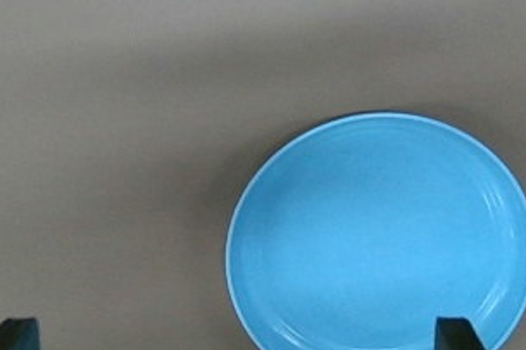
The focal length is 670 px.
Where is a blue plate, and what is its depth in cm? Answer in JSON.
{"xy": [385, 223], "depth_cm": 43.7}
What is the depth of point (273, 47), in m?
0.421
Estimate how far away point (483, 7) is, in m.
0.415
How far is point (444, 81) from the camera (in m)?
0.424
